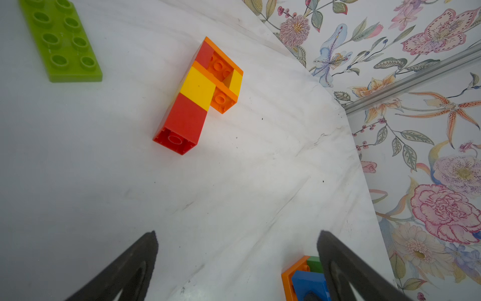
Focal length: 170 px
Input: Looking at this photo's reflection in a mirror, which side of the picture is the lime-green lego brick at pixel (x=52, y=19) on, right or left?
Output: right
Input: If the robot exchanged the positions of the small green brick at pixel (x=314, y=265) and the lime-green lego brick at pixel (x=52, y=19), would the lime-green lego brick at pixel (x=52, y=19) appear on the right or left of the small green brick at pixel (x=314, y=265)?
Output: right
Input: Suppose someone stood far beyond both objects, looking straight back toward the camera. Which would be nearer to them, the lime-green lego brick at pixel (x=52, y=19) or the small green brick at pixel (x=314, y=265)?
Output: the small green brick
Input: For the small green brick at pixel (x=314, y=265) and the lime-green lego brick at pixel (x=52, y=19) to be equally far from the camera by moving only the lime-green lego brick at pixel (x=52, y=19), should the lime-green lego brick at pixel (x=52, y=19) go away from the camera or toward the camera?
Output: away from the camera
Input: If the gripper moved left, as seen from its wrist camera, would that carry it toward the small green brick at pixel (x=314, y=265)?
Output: no
